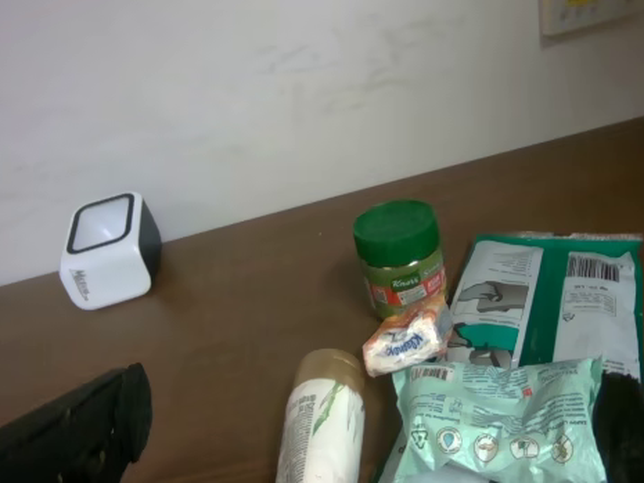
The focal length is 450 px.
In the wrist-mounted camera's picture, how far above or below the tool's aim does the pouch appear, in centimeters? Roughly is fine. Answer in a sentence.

That's 11 cm down, gripper frame.

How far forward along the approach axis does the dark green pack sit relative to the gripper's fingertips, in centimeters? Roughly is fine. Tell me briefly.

24 cm more.

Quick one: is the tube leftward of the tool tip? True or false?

true

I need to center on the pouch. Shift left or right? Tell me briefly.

Right, I think.

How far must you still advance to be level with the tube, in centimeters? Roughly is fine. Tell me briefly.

Around 11 cm forward.

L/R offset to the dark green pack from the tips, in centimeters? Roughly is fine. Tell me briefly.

From here, 18 cm to the right.

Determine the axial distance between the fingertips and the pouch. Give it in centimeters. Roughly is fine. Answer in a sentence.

That'd be 10 cm.

